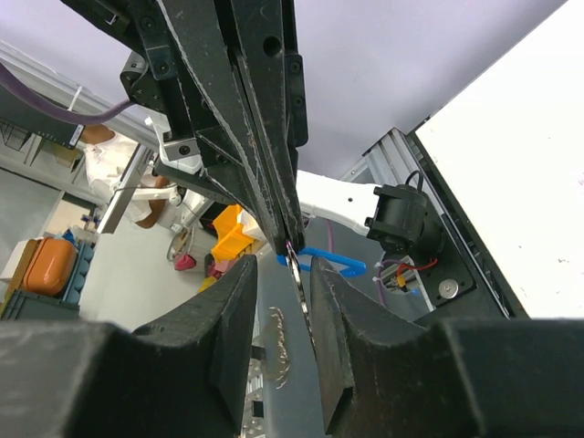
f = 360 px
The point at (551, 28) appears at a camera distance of 565mm.
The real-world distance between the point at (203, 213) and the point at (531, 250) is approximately 1205mm.
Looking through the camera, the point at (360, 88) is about 694mm away.
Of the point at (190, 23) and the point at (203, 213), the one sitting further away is the point at (203, 213).
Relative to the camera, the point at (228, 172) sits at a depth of 186mm.
